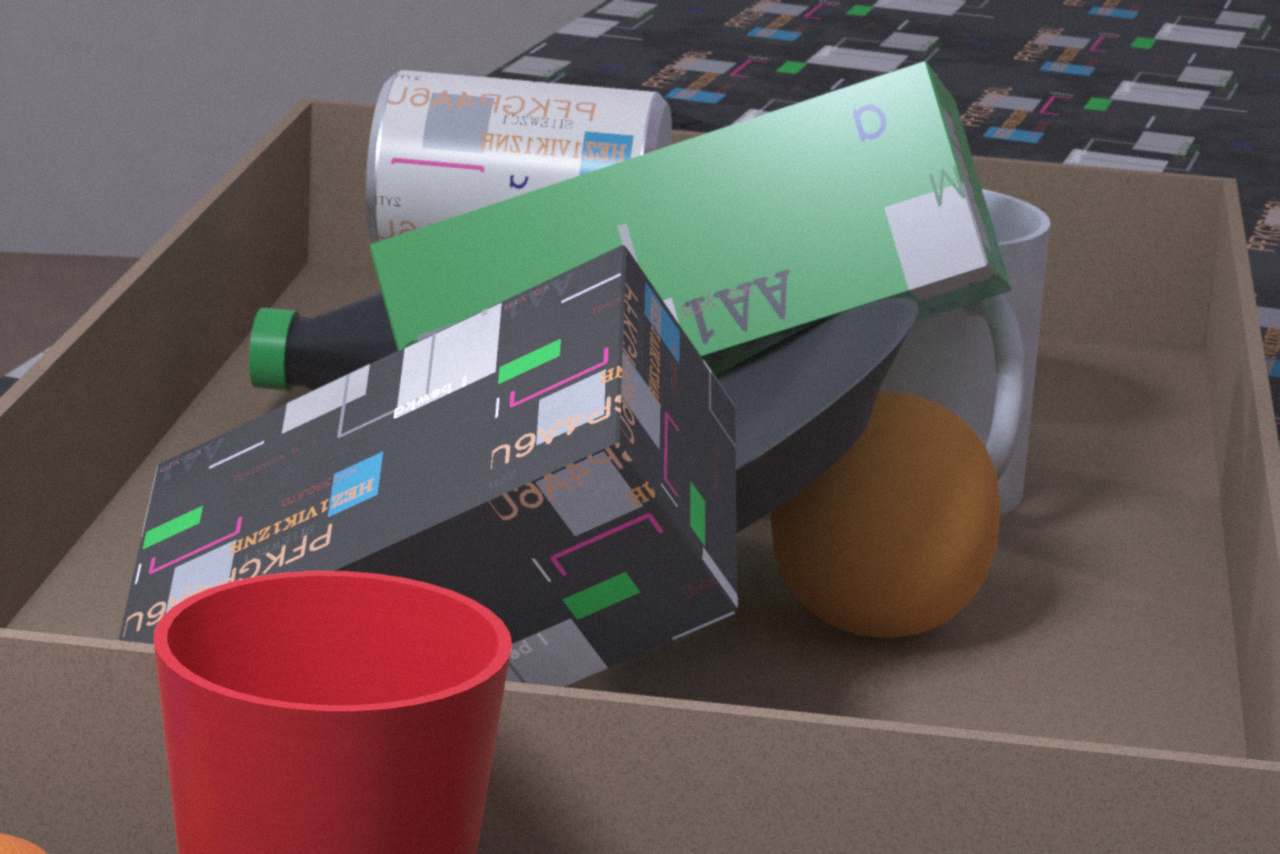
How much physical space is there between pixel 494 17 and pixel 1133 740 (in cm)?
255.3

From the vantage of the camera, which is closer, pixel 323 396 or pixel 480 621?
pixel 480 621

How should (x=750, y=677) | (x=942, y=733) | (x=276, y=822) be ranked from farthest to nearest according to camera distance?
(x=750, y=677), (x=942, y=733), (x=276, y=822)

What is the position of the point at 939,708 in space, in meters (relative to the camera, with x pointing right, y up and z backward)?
(0.093, -0.087, -1.021)

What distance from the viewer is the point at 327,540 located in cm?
87.8

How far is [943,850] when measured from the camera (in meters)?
0.84

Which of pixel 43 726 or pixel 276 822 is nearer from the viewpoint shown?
pixel 276 822

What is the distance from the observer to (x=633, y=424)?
0.85 m

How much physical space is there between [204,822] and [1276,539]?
14.40 inches

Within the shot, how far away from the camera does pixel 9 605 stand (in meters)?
1.04

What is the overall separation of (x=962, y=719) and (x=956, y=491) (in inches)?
2.86

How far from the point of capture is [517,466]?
2.806 ft

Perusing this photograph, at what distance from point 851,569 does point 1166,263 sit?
0.41 m

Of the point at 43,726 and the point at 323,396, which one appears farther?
the point at 323,396

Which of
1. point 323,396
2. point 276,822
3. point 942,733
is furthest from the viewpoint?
point 323,396

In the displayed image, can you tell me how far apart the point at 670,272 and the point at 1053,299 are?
0.36 meters

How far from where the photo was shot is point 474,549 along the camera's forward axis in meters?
0.86

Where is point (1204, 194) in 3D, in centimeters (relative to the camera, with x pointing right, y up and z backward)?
(23.7, 9.7, -137.8)

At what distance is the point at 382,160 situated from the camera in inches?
49.48

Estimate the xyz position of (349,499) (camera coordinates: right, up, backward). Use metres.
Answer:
(-0.078, -0.020, -0.888)

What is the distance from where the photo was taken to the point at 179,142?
3515 mm

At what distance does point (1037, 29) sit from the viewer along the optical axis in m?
2.01

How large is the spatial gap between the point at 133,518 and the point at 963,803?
40.3 cm
